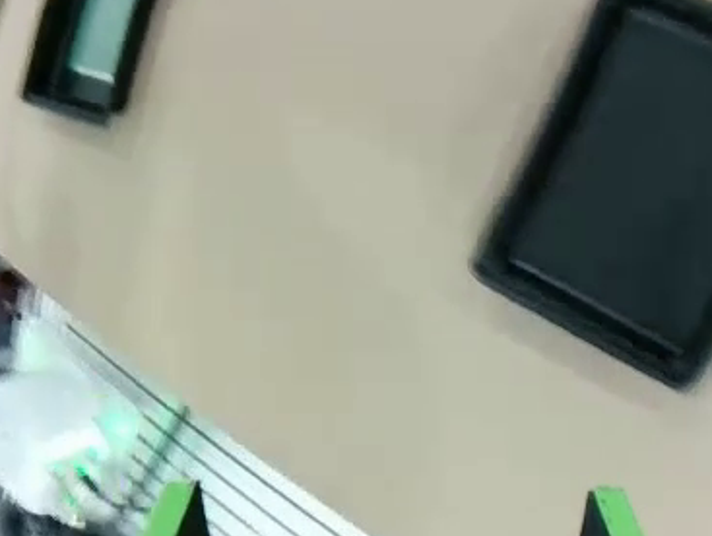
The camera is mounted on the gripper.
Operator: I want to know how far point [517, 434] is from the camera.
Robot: around 40.1cm
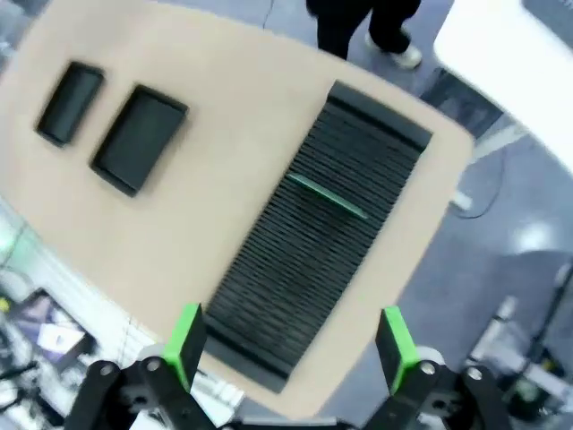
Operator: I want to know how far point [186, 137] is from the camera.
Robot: around 54.2cm
